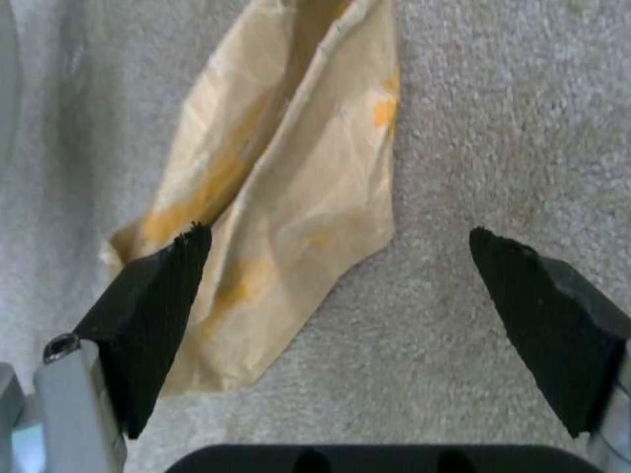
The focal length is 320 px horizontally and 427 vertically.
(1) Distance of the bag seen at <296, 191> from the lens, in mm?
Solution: 138
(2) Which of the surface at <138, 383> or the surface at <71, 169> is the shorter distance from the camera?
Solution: surface at <138, 383>
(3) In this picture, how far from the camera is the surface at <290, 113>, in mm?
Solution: 124
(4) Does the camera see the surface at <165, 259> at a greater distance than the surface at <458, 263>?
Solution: No
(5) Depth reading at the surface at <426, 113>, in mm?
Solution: 155
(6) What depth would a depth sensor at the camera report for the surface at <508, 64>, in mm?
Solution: 143
